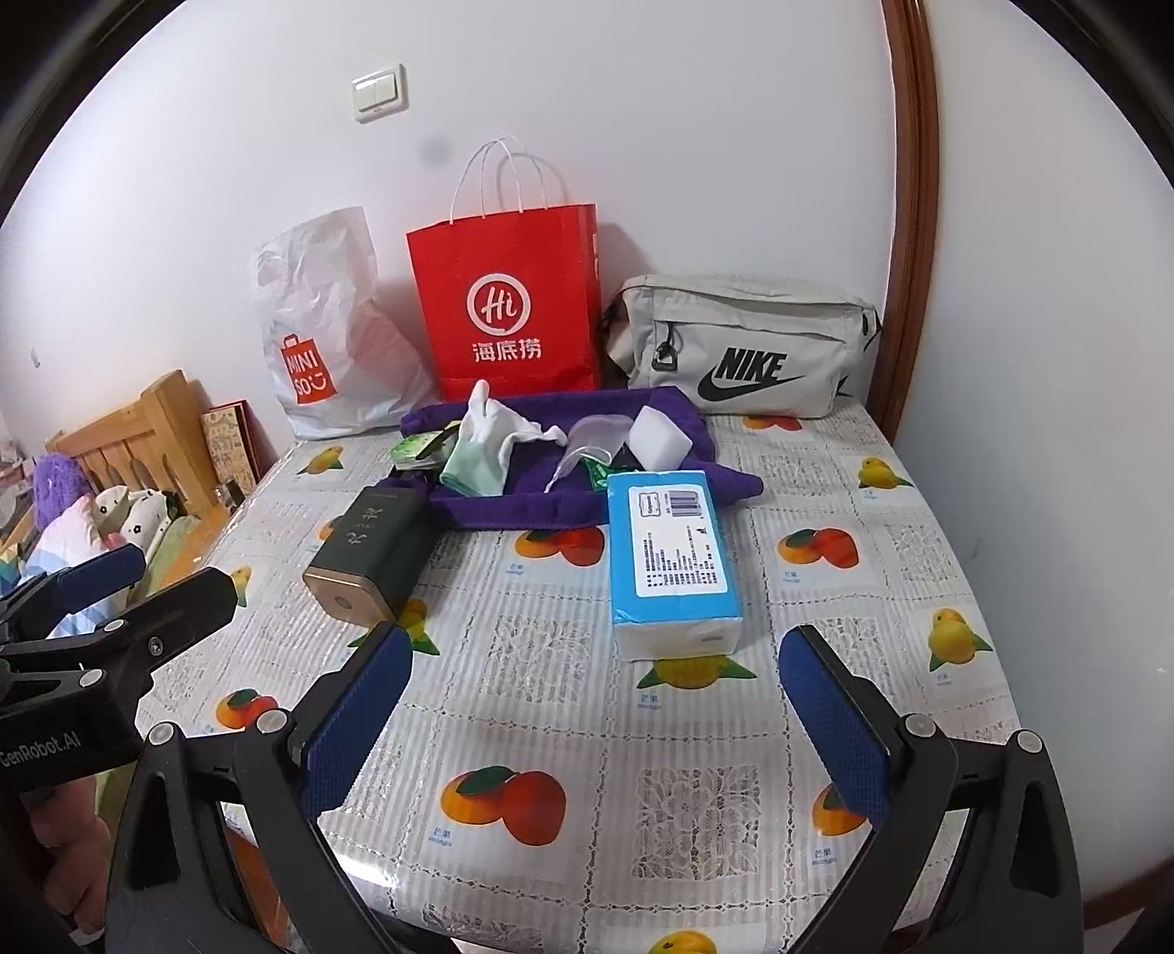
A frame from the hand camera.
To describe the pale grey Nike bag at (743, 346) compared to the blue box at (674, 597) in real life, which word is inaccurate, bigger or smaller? smaller
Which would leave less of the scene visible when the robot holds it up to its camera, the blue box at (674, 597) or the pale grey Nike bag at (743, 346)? the pale grey Nike bag
